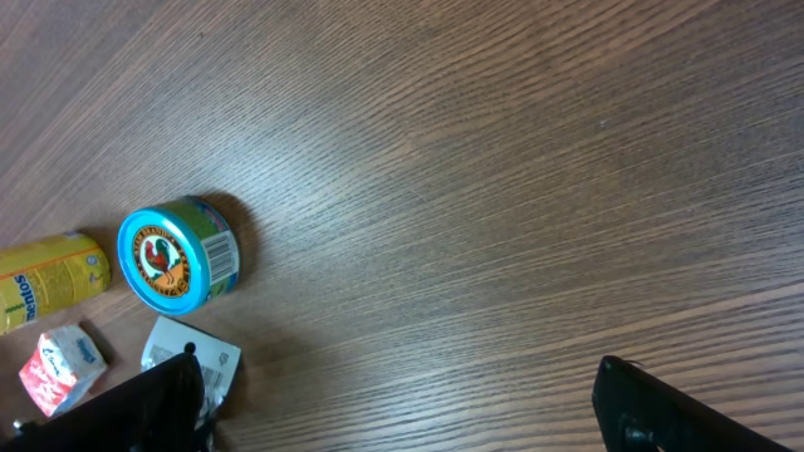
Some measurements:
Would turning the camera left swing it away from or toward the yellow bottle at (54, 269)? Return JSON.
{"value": "toward"}
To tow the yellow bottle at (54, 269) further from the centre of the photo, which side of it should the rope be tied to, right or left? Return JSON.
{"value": "left"}
